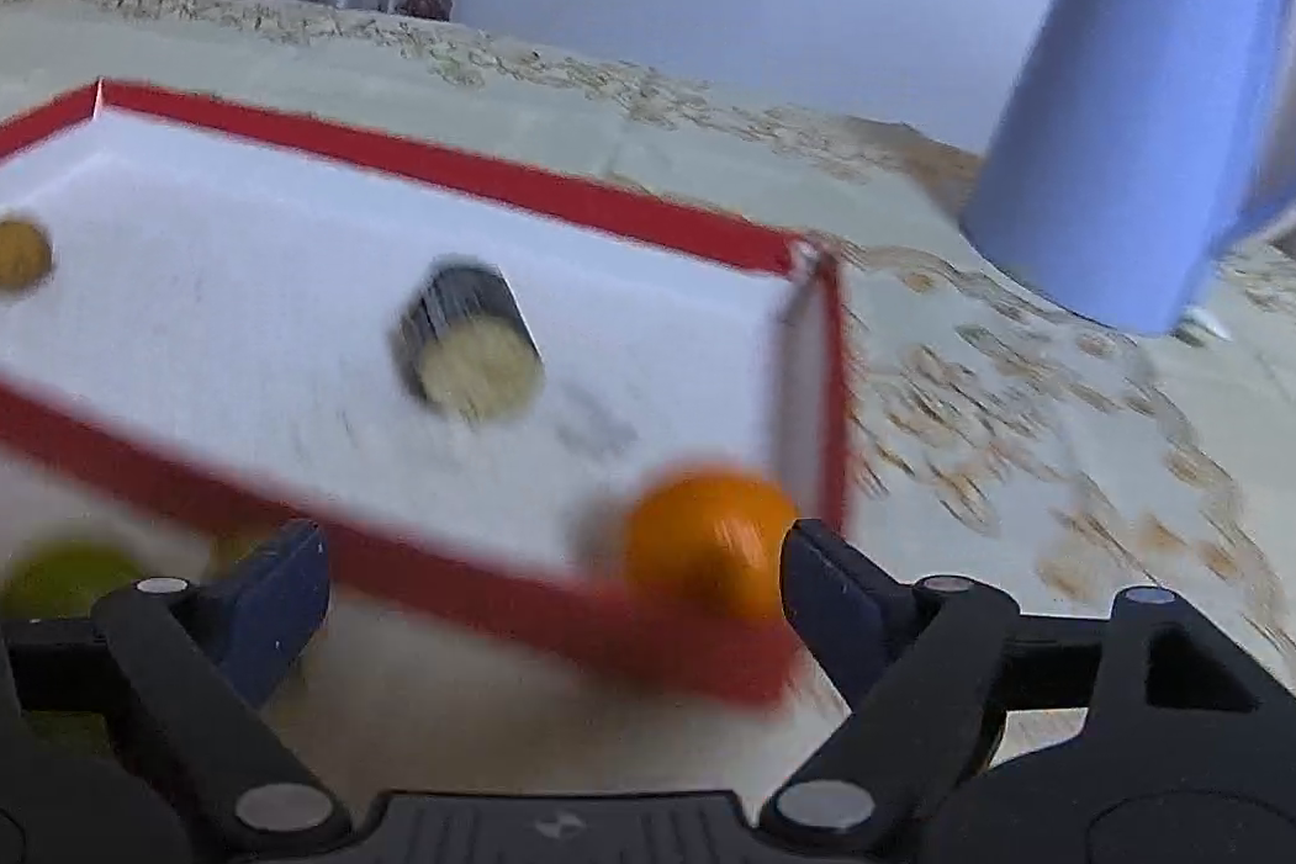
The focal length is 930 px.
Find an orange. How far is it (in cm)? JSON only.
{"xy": [704, 531], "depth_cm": 19.1}
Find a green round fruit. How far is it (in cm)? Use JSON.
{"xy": [61, 576], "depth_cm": 15.8}
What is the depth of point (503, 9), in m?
1.327
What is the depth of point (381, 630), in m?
0.200
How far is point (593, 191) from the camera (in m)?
0.347
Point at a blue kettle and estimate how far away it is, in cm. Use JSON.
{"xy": [1116, 175], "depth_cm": 40.7}
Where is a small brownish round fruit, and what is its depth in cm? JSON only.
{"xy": [12, 254], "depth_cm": 26.4}
